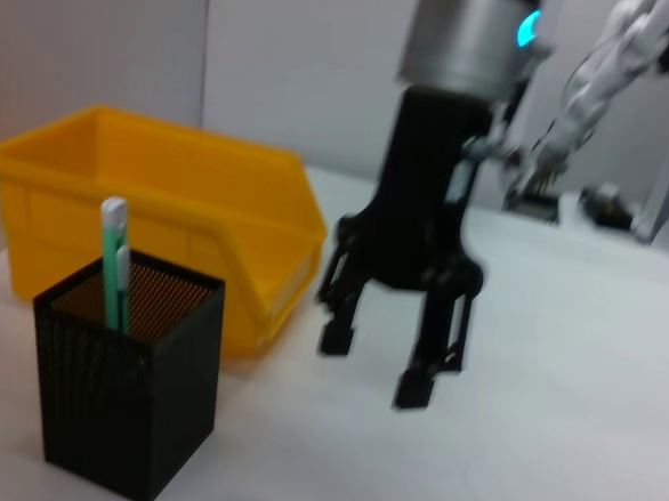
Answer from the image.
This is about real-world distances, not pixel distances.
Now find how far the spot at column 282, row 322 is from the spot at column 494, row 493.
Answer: 18.3 cm
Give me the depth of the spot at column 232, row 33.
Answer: Roughly 84.7 cm from the viewpoint.
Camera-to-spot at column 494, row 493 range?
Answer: It's 42.4 cm away.
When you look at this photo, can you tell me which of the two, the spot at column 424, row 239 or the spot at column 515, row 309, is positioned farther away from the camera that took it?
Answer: The spot at column 515, row 309, by depth.
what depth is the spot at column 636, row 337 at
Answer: The depth is 60.9 cm.
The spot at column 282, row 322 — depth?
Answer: Approximately 50.3 cm.
